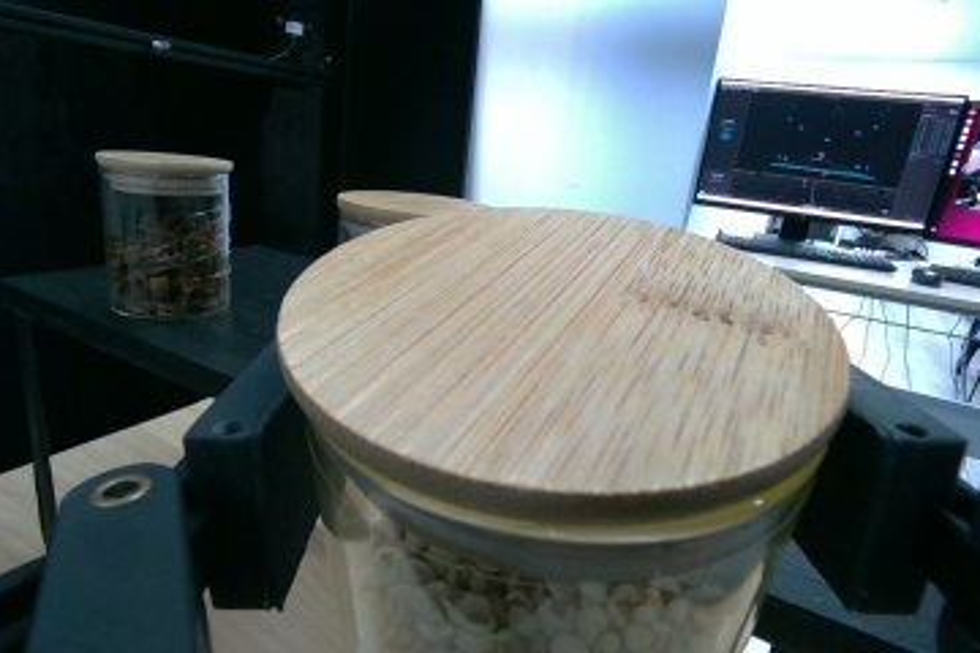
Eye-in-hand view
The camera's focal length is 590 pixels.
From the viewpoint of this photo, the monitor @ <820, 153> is 163.4 centimetres away.
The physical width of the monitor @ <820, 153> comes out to 35.7 centimetres.
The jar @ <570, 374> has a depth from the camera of 6.5 centimetres.
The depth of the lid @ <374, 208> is 22.3 centimetres.
